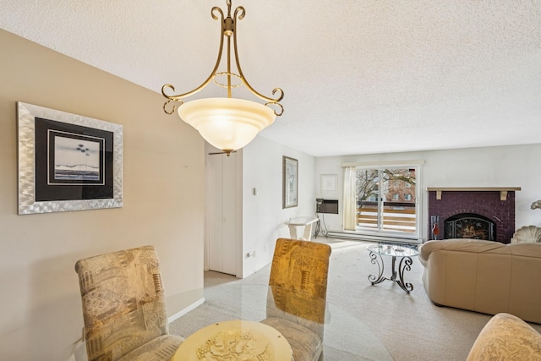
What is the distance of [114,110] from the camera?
2.04 meters

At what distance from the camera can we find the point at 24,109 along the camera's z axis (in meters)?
1.51

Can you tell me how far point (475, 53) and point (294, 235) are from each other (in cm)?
382

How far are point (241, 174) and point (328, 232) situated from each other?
395cm

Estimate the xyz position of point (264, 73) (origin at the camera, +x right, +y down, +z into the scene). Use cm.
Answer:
(-5, -87, 198)

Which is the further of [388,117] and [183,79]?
[388,117]

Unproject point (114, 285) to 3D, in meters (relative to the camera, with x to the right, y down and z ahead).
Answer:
(-0.94, 0.63, 1.46)

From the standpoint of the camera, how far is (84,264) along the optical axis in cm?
138

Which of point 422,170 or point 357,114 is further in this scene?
point 422,170

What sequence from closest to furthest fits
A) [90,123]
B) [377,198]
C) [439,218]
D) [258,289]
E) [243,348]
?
[243,348] → [90,123] → [258,289] → [439,218] → [377,198]

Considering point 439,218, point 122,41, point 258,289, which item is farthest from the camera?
point 439,218

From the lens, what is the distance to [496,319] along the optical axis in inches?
32.9

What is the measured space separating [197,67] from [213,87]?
0.38 metres

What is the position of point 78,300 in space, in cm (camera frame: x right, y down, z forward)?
(-141, 88, 178)

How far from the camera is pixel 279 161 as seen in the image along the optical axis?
490 cm

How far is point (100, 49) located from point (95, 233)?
1345 millimetres

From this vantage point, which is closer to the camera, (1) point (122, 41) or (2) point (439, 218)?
(1) point (122, 41)

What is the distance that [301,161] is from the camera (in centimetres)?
607

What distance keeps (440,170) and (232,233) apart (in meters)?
5.00

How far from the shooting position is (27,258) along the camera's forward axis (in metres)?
1.56

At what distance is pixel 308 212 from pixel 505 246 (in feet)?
13.9

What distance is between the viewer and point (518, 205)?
4.97m

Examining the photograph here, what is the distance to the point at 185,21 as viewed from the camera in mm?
1361
